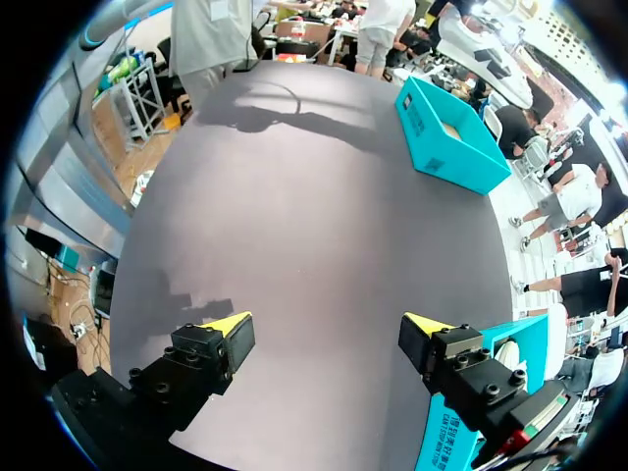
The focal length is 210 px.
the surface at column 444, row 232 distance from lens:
0.43 meters
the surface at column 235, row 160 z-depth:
0.39 meters
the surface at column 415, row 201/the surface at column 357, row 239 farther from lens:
the surface at column 415, row 201
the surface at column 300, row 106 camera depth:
0.50 meters
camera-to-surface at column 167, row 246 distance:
0.29 meters
